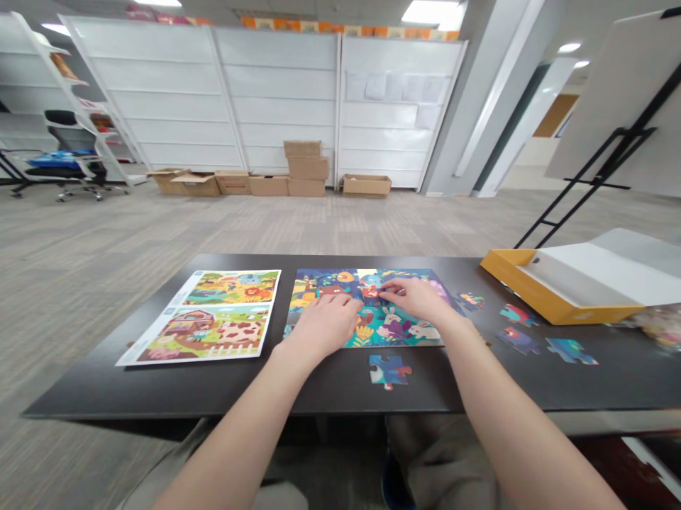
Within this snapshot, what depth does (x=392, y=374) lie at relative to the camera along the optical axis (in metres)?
0.287

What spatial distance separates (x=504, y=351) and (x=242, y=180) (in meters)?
2.993

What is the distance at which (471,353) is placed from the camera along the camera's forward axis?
0.853ft

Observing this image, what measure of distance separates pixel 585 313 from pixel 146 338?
687 millimetres

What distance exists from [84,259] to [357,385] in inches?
83.87

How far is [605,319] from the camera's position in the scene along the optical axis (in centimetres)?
37.0

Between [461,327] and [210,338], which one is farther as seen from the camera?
[210,338]

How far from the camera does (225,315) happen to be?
36.9 centimetres

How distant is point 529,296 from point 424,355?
0.275m

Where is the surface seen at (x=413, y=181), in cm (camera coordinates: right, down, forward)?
(96.8, -128.8, 296.0)

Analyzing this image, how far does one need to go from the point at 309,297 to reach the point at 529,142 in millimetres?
3500

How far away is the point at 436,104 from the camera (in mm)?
2266

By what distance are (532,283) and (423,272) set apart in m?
0.194

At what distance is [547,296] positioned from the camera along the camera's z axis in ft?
1.256

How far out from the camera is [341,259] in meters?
1.525

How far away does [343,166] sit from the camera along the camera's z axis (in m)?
2.722

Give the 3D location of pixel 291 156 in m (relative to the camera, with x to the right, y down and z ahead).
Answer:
(-0.511, -1.351, 2.308)

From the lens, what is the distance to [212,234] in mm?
1776

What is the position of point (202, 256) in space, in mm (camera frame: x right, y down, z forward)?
(-952, 11, 1514)
